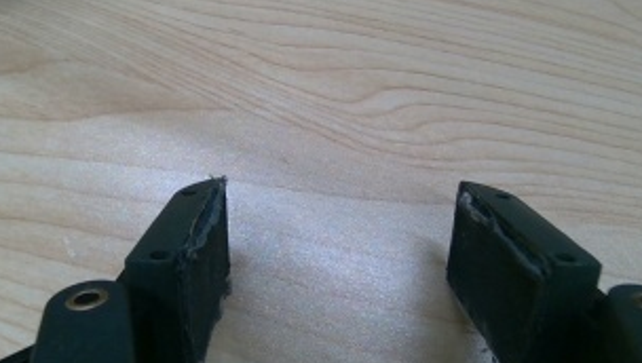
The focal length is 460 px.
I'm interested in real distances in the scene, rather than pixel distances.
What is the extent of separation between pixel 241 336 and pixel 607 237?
3.64 inches

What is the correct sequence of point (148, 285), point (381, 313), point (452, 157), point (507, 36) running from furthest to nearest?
point (507, 36)
point (452, 157)
point (381, 313)
point (148, 285)

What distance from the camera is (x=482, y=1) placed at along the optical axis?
0.162 m

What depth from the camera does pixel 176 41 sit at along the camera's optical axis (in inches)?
5.78

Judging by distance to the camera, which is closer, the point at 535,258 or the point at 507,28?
the point at 535,258

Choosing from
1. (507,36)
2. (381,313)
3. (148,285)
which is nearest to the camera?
(148,285)

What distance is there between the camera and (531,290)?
6.9cm

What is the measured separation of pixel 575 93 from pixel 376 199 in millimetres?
72

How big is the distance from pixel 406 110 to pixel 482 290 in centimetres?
6.5

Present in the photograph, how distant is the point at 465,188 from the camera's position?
94 millimetres

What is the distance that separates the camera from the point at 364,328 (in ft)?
0.333

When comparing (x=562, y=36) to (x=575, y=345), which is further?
(x=562, y=36)

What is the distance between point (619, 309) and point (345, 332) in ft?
0.177

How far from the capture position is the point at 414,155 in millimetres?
127

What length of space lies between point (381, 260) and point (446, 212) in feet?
0.073

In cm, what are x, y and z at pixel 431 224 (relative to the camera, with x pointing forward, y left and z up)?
(11.6, -2.8, -1.1)

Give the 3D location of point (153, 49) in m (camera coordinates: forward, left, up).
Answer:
(0.145, 0.053, 0.042)

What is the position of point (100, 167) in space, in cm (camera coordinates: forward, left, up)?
(12.1, 5.9, 0.4)

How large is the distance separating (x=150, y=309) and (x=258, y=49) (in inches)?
3.95

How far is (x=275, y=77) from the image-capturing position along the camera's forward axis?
0.140m

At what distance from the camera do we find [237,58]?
144mm

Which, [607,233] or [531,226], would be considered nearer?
[531,226]

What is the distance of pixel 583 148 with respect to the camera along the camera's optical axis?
0.130m
